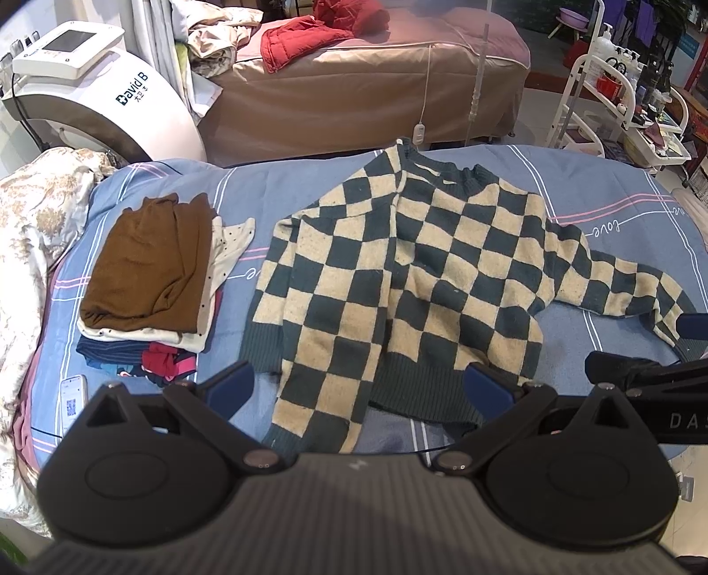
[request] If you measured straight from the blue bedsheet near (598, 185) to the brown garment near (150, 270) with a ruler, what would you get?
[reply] 80 centimeters.
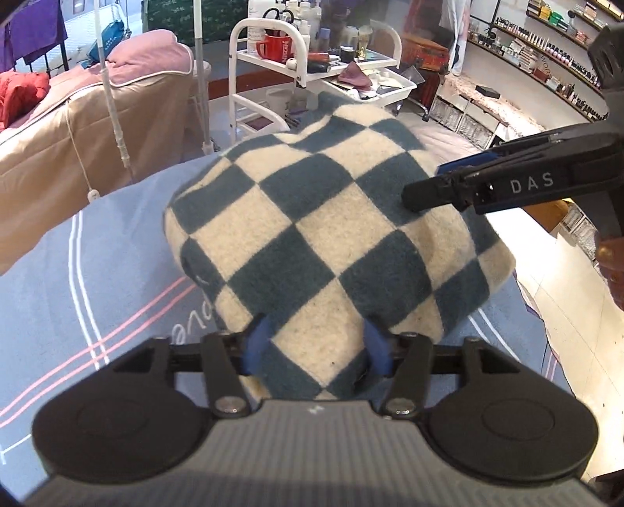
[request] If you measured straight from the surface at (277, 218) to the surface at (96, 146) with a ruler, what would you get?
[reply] 90 centimeters.
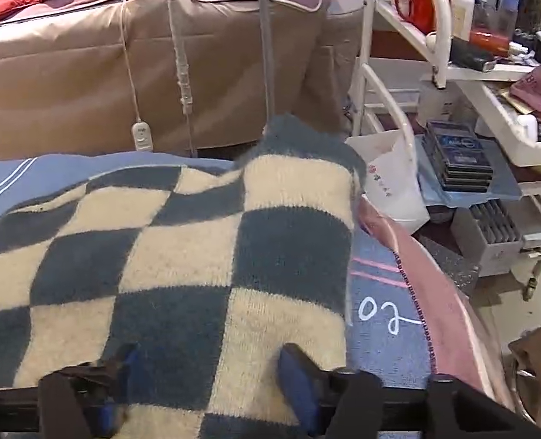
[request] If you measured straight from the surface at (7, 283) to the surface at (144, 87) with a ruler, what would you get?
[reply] 92 centimeters.
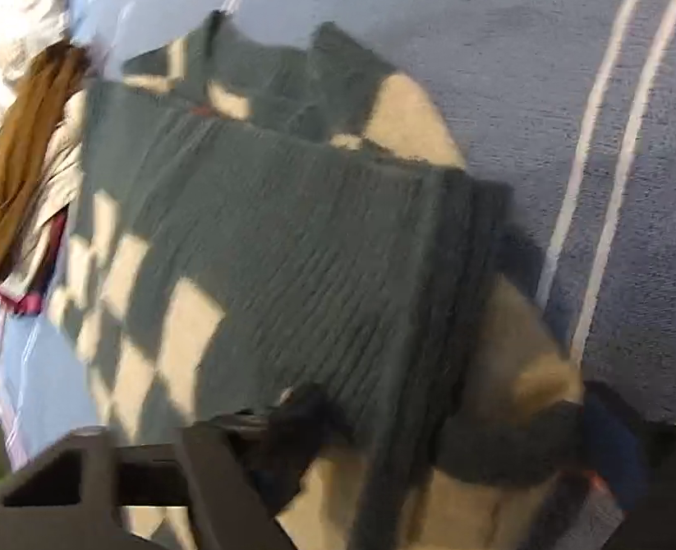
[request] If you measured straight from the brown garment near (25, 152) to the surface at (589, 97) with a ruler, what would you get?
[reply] 58 centimeters.
